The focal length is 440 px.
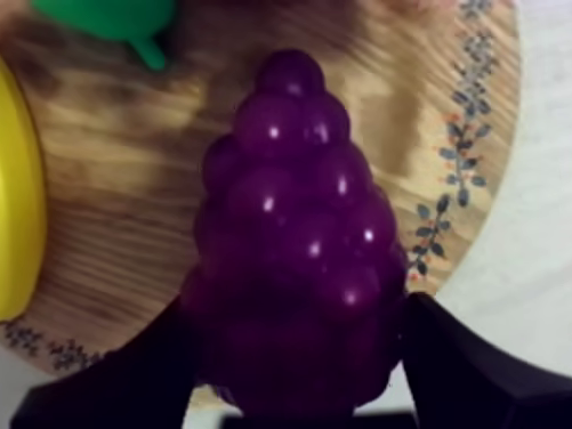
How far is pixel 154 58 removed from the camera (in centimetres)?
16.2

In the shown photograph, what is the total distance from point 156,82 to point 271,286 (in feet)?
0.362

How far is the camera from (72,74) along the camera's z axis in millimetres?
168

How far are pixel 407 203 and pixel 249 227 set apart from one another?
0.108 metres

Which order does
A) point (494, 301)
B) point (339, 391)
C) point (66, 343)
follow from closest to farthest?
point (339, 391)
point (66, 343)
point (494, 301)

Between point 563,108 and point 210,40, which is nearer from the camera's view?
point 210,40

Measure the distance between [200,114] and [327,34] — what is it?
63 mm

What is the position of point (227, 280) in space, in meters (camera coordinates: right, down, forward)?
(-0.015, 0.017, 0.112)

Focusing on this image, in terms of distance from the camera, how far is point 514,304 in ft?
0.772

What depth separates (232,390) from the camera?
0.118m

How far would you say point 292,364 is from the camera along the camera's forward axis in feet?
0.364

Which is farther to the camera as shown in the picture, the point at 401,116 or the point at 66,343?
the point at 66,343

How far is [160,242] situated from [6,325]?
0.105 m

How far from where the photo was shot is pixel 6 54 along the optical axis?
0.161m

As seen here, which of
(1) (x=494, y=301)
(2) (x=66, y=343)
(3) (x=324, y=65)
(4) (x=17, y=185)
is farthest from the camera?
(1) (x=494, y=301)

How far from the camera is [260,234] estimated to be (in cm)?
11.0

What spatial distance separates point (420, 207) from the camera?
0.645 ft

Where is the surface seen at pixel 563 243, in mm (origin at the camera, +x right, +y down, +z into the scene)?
(165, 17, 225)

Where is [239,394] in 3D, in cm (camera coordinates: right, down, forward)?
(-1.3, 5.1, 11.7)

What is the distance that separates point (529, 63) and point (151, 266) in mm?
211

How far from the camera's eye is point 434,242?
20.1cm

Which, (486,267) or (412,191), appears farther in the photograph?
(486,267)

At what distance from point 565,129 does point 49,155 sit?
26.0 cm
